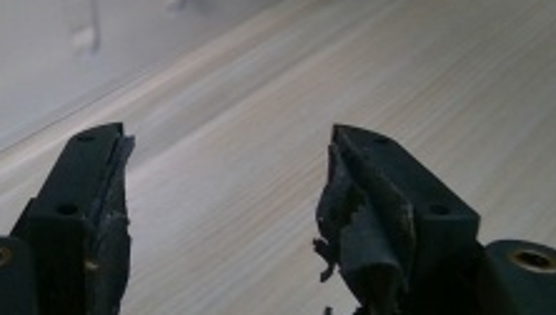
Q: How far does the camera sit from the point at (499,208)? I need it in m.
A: about 0.221 m
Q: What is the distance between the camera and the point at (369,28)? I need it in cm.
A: about 26.5 cm
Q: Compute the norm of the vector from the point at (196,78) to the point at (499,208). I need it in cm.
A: about 12.6 cm
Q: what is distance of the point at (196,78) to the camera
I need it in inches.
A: about 8.7 in
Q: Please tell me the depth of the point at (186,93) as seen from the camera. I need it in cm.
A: about 21.4 cm
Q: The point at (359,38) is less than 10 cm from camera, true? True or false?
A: false
